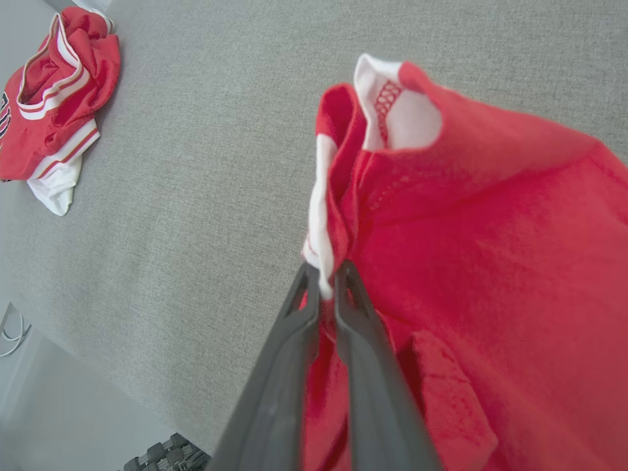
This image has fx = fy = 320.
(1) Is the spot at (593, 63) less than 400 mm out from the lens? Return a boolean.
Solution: True
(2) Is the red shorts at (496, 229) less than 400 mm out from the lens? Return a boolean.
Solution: True
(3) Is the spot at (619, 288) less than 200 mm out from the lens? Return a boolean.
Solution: True
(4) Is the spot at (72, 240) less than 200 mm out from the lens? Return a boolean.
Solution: False
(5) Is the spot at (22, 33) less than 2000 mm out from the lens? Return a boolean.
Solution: True
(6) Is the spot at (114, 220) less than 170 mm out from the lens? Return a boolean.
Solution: False
